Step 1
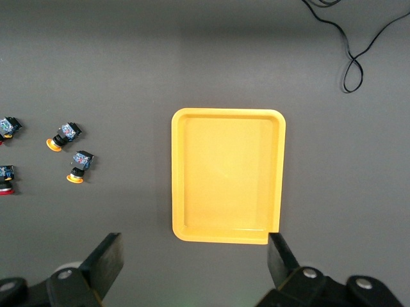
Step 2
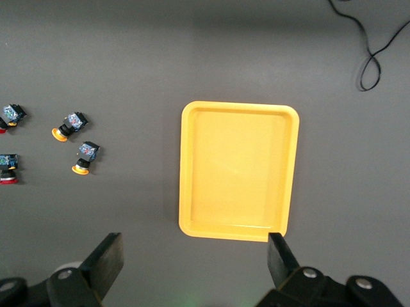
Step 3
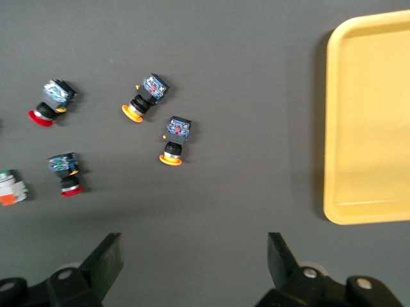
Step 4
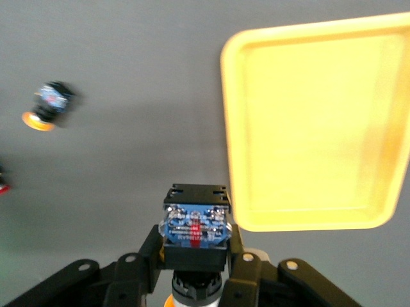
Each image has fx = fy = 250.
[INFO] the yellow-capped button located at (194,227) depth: 13 cm
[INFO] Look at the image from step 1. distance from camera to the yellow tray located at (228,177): 63 cm
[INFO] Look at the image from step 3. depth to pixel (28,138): 46 cm
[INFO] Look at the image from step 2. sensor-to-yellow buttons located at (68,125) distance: 60 cm
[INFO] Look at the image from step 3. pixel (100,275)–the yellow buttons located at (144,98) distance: 31 cm
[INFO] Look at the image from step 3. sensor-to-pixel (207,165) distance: 45 cm
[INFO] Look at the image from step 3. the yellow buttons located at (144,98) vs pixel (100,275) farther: The yellow buttons located at (144,98)
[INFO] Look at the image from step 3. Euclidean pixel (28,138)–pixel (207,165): 34 cm
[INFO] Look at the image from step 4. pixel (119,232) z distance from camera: 53 cm
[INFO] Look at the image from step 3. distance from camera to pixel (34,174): 48 cm
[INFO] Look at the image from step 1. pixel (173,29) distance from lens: 58 cm
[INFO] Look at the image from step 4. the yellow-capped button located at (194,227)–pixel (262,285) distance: 4 cm
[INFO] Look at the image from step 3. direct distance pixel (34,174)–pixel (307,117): 52 cm
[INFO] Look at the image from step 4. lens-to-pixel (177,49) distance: 35 cm
